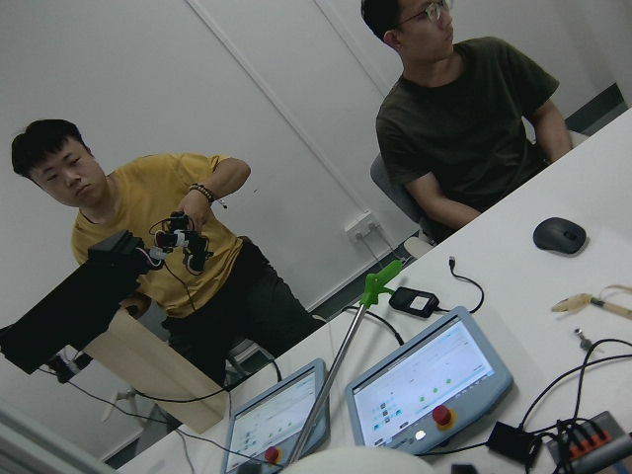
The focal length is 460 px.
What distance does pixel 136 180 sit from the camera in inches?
57.83

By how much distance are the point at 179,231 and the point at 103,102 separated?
4.212 feet

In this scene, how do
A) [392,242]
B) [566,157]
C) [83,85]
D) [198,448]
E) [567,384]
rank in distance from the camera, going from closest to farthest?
1. [567,384]
2. [566,157]
3. [198,448]
4. [83,85]
5. [392,242]

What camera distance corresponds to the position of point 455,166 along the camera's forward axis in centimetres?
131.9

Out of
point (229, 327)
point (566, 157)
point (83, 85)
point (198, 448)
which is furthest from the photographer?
point (83, 85)

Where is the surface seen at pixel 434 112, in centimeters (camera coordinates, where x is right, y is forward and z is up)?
(33.6, 130.2, 35.2)

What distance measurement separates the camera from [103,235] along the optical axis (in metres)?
1.491

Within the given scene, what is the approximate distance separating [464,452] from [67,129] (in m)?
1.291

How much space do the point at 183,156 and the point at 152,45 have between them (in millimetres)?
823

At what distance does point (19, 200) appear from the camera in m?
2.255

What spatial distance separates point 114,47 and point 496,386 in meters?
2.033

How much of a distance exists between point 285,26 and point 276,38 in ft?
0.207

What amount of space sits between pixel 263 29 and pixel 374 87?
570 mm

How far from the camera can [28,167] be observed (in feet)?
4.175

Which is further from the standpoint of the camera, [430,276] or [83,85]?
[83,85]

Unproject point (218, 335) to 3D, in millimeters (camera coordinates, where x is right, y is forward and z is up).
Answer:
(-335, 1554, -340)

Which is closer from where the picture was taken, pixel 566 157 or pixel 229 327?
pixel 566 157

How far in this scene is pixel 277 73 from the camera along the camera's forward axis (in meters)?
2.094

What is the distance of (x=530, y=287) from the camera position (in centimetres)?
84.7

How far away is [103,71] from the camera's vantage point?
2032 millimetres

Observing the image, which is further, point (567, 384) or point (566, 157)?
point (566, 157)

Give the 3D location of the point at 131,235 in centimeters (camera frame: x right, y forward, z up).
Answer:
(-44.5, 109.6, 0.0)

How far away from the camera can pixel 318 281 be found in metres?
2.587
